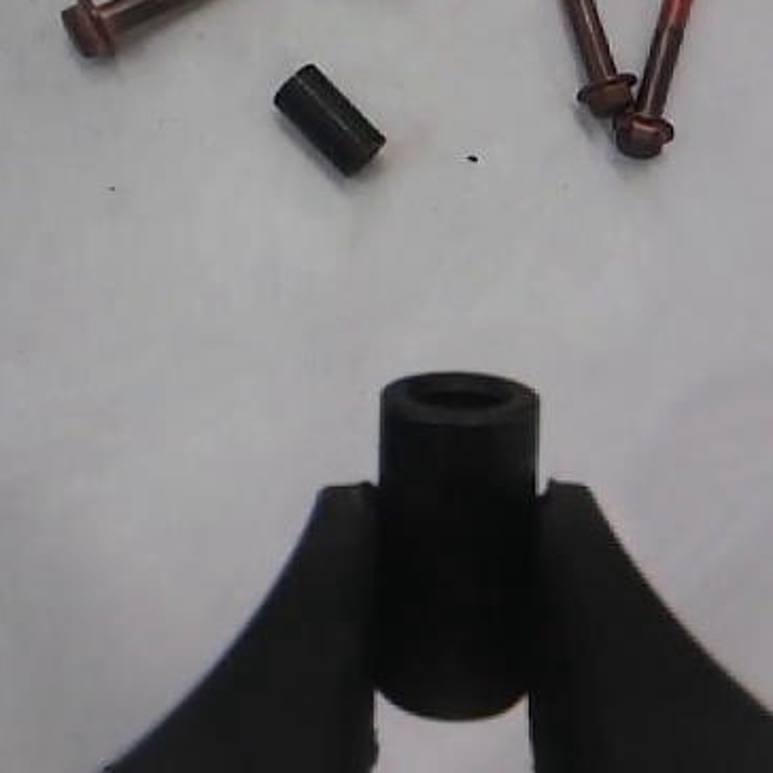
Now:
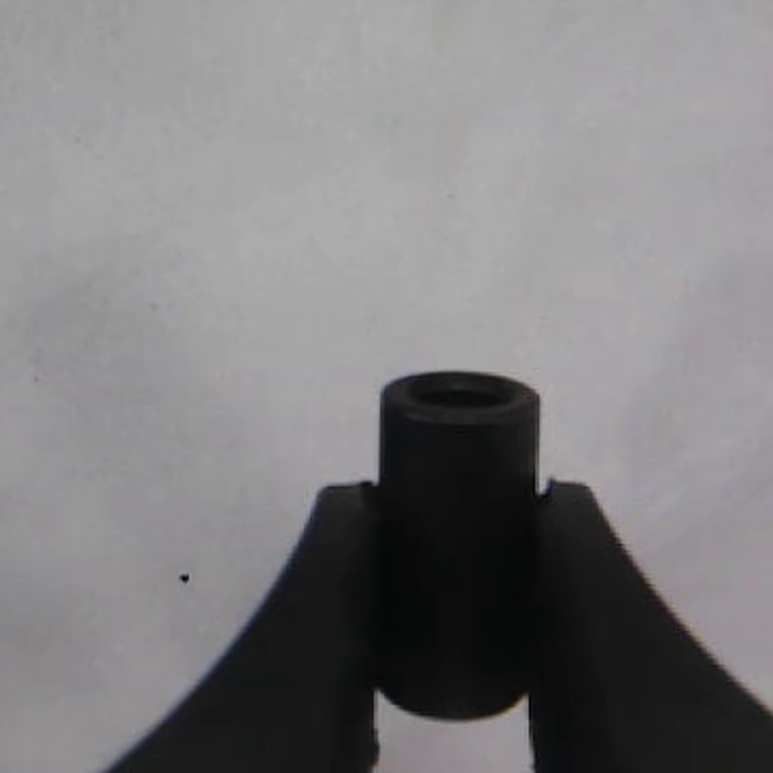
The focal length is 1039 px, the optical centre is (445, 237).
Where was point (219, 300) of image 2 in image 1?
[146, 497]
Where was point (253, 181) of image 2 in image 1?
[180, 385]
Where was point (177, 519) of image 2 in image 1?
[101, 710]
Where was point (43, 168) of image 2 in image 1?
out of view
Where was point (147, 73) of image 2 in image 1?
[85, 289]
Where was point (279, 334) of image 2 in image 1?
[201, 527]
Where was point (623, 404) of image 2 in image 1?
hidden
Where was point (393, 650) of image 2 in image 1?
on the gripper
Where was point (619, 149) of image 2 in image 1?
[512, 348]
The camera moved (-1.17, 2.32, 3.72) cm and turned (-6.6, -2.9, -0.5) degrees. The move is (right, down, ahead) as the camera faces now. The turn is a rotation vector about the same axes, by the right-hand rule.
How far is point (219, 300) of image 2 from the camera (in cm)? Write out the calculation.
Match in image 1: (146, 497)
Lens distortion: small
Corrected for the turn = (146, 497) rotated by (6.6, 2.9, 0.5) degrees = (206, 368)
Disparity in y = 368 - 300 = 68 px
Pixels from centre = 368 - 237 = 131 px
Depth = (focal length * move down - pixels from centre * move ahead) / disparity = (1039 * 2.32 - 131 * 3.72) / 68 = (2410.48 - 487.32) / 68 = 1923.16 / 68 = 28.3 cm
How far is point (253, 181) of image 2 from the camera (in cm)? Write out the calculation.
Match in image 1: (180, 385)
Lens distortion: small
Corrected for the turn = (180, 385) rotated by (6.6, 2.9, 0.5) degrees = (237, 261)
Disparity in y = 261 - 181 = 80 px
Pixels from centre = 261 - 237 = 24 px
Depth = (focal length * move down - pixels from centre * move ahead) / disparity = (1039 * 2.32 - 24 * 3.72) / 80 = (2410.48 - 89.28) / 80 = 2321.2 / 80 = 29.0 cm
